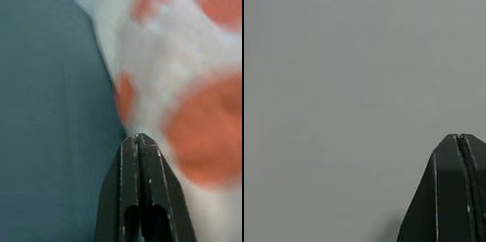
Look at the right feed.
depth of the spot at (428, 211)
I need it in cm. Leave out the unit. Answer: 8
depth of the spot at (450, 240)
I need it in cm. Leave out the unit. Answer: 7
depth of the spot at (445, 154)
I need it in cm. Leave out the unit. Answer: 9
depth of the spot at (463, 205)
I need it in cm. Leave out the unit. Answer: 7
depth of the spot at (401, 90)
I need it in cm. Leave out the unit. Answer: 22
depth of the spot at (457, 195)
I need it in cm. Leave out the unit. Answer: 8
